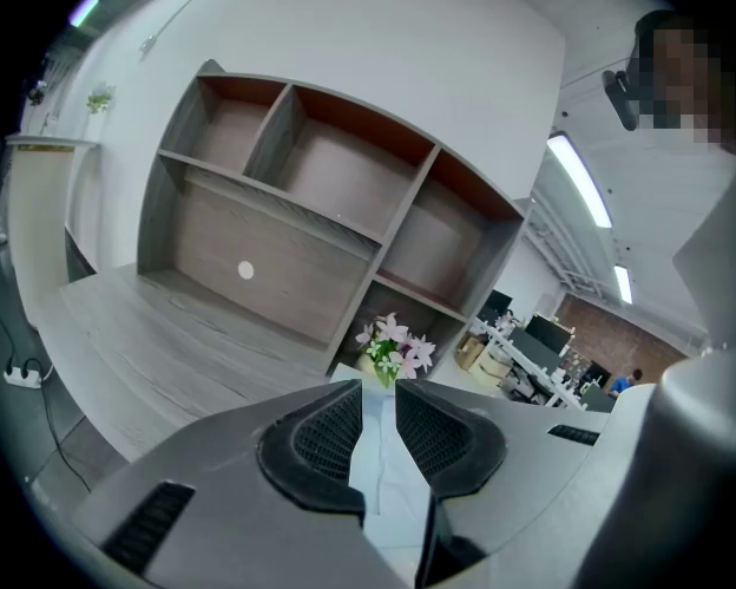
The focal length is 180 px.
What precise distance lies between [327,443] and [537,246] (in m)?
4.295

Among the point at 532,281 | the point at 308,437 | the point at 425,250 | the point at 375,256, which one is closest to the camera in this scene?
the point at 308,437

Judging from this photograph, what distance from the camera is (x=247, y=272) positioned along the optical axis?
0.446 meters

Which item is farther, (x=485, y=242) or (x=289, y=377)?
(x=485, y=242)

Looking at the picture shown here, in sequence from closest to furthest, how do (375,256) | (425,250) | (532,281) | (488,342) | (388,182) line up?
(375,256) → (388,182) → (425,250) → (488,342) → (532,281)

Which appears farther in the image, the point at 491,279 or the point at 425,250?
the point at 425,250

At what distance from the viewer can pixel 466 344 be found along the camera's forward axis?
2.597 meters

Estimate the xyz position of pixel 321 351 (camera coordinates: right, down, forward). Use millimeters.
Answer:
(-132, 160, 483)

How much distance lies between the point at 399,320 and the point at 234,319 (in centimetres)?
45.6

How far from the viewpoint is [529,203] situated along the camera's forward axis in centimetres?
29.8

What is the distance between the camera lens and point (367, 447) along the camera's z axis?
285mm

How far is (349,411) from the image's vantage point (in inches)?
3.61

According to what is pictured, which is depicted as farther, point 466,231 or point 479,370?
point 479,370

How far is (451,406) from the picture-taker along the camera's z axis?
7.0cm

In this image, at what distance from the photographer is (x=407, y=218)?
419mm

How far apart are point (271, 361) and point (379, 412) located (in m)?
0.271

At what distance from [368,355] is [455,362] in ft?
8.899

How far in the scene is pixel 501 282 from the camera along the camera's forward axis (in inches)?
119.25

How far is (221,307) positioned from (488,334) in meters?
3.161

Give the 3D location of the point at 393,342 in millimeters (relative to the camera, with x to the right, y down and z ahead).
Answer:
(56, 108, 386)

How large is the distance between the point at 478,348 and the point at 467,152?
2.767 meters

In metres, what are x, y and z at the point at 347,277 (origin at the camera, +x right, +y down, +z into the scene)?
(-0.054, -0.043, 0.465)

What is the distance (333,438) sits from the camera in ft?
0.246
